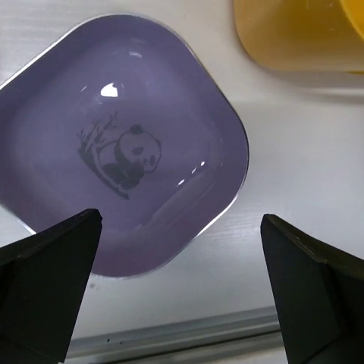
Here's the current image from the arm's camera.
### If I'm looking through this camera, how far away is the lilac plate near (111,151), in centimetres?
Maybe 21.2 cm.

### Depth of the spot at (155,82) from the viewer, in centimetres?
About 20.9 cm.

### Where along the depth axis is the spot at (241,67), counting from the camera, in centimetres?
Maybe 22.2 cm.

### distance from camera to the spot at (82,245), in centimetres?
About 13.1 cm from the camera.

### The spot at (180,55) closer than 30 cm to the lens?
Yes

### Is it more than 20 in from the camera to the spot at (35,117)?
No

